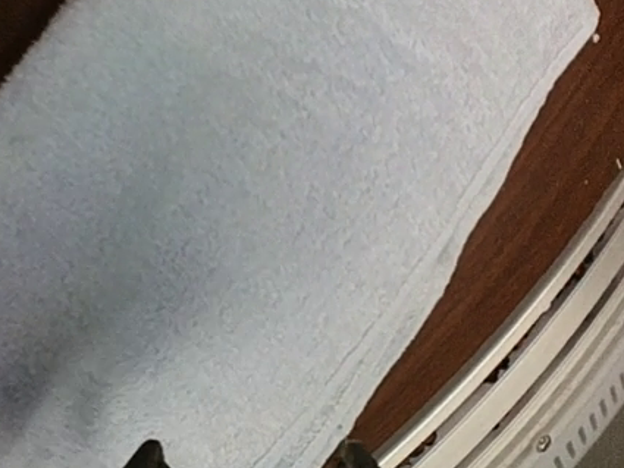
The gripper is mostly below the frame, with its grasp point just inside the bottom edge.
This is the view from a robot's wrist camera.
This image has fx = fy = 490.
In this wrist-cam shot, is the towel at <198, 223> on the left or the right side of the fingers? Compared with the jaws, the towel at <198, 223> is off to the left.
